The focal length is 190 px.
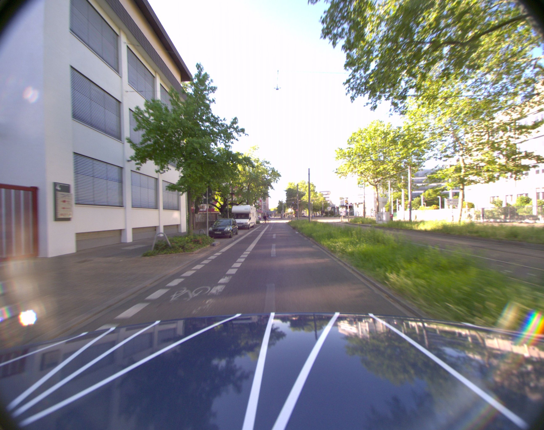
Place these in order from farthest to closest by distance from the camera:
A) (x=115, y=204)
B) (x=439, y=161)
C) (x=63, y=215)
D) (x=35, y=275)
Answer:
(x=439, y=161) → (x=115, y=204) → (x=63, y=215) → (x=35, y=275)

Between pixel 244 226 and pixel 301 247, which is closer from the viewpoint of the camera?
pixel 301 247

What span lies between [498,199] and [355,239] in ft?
162

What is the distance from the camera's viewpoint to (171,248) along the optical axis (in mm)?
8064

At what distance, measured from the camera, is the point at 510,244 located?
8.70m

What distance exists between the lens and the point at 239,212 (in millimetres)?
22537

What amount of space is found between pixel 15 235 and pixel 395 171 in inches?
1176

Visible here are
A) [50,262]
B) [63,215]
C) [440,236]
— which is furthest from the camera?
[440,236]

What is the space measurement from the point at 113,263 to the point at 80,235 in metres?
3.28

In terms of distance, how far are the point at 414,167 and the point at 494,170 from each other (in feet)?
35.8

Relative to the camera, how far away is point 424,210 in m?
44.1

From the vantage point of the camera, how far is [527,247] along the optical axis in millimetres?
8100

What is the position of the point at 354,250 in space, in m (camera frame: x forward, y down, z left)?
(6.95, 1.20, -2.95)

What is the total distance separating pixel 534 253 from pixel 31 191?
19379 millimetres

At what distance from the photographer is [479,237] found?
1037cm

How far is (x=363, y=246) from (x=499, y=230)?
10363mm

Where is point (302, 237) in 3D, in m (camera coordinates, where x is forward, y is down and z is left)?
(13.61, 1.47, -2.12)

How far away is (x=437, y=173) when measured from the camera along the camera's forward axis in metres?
16.9

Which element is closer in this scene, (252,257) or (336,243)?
(252,257)

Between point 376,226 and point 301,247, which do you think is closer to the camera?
point 301,247

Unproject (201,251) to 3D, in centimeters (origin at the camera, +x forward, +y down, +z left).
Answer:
(886, 161, 333)

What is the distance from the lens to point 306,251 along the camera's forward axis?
8618 millimetres

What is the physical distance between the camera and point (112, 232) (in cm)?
1014
